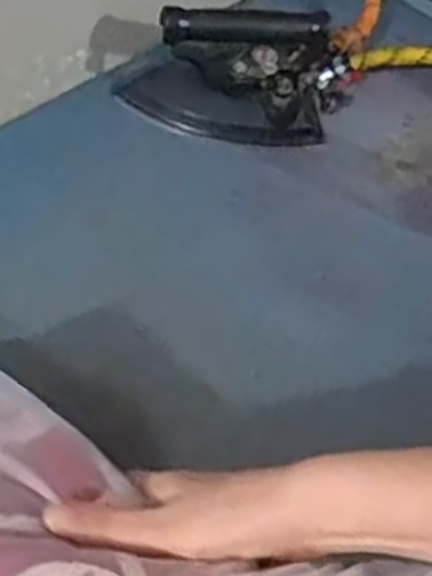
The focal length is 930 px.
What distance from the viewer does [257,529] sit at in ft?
1.564

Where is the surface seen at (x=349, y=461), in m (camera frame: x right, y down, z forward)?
(0.066, 0.085, 0.476)

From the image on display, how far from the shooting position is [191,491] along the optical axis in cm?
49.7

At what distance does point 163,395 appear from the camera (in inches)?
27.50

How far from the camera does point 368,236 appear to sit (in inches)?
32.33

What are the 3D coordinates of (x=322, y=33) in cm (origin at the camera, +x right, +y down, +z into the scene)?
(10.1, -24.1, 85.6)

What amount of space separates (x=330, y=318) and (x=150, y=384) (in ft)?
0.546

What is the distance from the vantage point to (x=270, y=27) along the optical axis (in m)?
0.837

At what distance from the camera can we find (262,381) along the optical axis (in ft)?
2.389

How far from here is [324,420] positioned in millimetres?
715

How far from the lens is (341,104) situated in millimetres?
903

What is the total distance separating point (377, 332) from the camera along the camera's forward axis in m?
0.766

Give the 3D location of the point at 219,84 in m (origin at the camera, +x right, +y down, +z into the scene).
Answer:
(0.004, -0.195, 0.868)
